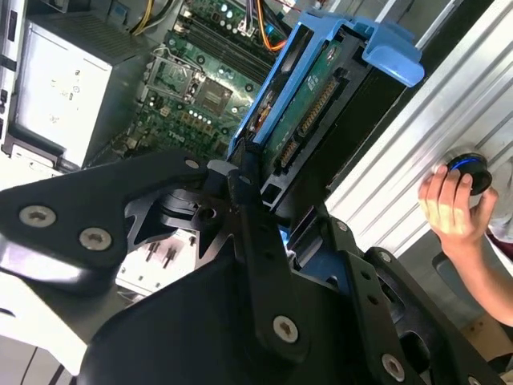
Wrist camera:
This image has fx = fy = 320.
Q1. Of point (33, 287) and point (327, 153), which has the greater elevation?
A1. point (33, 287)

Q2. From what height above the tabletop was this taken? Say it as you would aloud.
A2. forty-seven centimetres

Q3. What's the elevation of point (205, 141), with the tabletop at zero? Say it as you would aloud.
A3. two centimetres

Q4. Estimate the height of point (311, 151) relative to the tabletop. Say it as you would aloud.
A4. thirty-five centimetres

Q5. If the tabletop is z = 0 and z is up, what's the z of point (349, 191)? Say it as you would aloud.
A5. zero centimetres

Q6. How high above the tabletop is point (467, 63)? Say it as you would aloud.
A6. zero centimetres

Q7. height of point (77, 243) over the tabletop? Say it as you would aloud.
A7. forty-three centimetres

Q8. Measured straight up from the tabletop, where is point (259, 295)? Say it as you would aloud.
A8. forty-three centimetres

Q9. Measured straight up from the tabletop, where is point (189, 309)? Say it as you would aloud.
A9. forty-three centimetres

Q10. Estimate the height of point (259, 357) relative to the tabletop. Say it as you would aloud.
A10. forty-four centimetres

